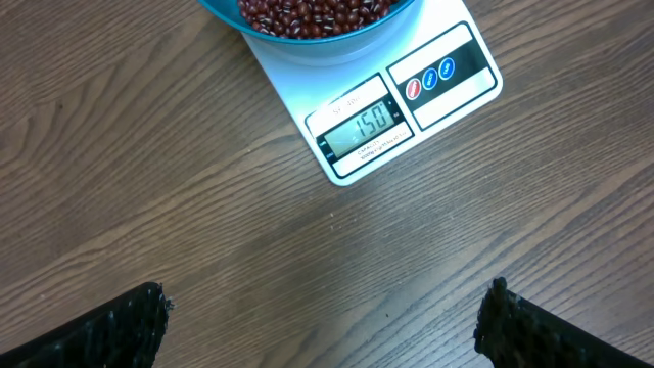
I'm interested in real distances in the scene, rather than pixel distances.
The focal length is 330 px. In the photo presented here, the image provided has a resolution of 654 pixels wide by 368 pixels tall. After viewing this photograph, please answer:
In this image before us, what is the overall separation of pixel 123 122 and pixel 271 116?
13.1 cm

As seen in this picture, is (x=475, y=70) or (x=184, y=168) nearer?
(x=475, y=70)

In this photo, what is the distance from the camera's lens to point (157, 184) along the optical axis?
0.286 m

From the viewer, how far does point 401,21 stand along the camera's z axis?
0.776ft

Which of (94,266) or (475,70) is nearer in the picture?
(475,70)

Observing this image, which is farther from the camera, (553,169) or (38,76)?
(38,76)

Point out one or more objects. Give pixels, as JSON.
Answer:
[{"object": "bowl", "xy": [306, 33]}]

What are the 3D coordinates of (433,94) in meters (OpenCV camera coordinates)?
(0.080, -0.069, 0.251)

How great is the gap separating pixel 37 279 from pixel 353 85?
328 millimetres

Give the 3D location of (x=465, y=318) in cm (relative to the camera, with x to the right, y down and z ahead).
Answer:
(11.4, 11.1, 27.5)

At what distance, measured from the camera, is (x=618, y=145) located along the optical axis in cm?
26.1

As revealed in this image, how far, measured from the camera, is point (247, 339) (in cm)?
28.7

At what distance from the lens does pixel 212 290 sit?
28.7 cm

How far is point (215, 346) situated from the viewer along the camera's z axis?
290mm

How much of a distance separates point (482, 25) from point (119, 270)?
1.218ft

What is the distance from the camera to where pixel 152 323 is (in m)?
0.089

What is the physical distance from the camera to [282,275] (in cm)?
28.3

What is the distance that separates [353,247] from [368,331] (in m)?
0.073
